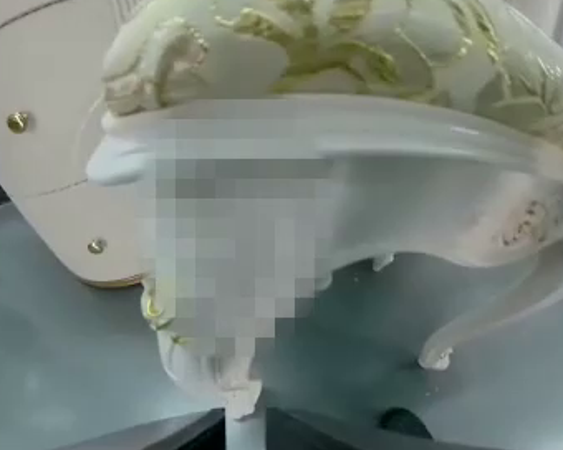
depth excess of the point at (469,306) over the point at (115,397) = 19.3 cm.
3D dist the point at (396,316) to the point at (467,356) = 17.3 cm.
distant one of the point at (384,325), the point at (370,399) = The point at (384,325).
